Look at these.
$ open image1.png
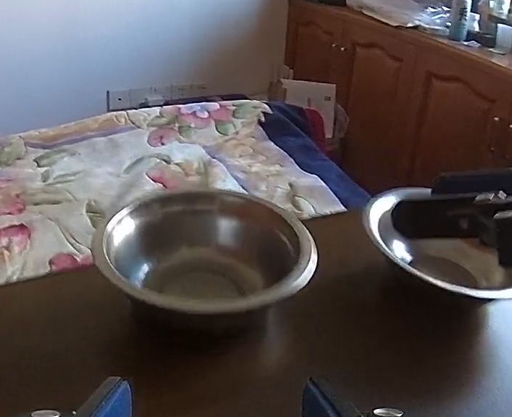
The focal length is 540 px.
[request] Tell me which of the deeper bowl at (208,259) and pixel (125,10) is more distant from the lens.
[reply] Pixel (125,10).
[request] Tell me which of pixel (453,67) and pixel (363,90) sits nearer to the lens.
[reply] Pixel (453,67).
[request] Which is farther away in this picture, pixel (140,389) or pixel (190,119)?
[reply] Pixel (190,119).
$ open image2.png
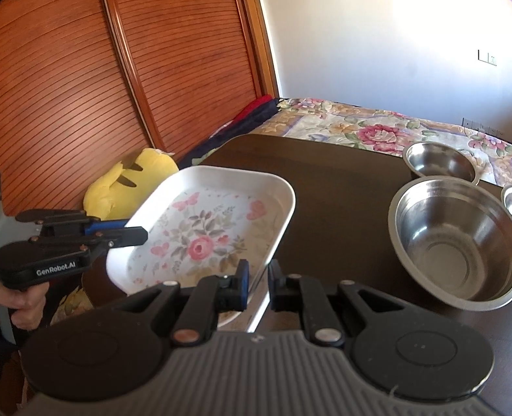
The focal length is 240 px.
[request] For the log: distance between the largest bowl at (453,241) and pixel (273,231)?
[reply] 22.8 centimeters.
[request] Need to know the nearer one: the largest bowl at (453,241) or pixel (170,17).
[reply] The largest bowl at (453,241).
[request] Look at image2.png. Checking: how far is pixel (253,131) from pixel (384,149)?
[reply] 57.1 centimeters.
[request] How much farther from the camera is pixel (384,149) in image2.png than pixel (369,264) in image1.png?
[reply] 47.6 centimeters.
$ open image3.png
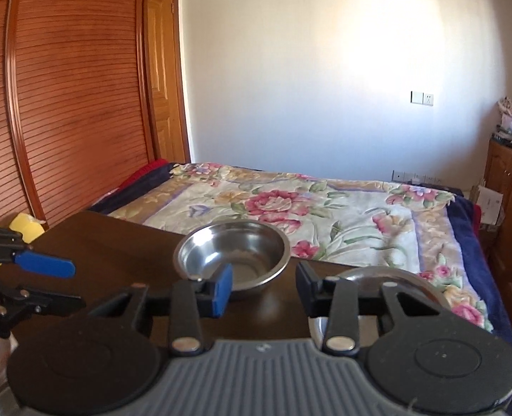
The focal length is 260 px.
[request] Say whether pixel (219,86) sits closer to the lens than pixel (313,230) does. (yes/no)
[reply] No.
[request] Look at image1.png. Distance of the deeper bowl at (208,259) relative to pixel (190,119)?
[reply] 96.1 centimeters.
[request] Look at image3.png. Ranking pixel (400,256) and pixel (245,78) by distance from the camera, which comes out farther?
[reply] Pixel (245,78).
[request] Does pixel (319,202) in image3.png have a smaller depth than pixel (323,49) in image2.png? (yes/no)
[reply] Yes.
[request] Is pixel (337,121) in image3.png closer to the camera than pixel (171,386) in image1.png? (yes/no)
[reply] No.
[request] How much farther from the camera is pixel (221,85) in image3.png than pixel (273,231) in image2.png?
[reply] 179.1 centimeters.
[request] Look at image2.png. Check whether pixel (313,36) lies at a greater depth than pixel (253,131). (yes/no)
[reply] Yes.
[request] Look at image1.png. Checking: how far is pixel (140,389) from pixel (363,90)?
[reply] 166.4 centimeters.
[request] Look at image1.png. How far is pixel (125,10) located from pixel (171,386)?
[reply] 179.4 centimeters.
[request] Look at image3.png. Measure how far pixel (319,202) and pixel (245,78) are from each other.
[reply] 131.7 centimeters.
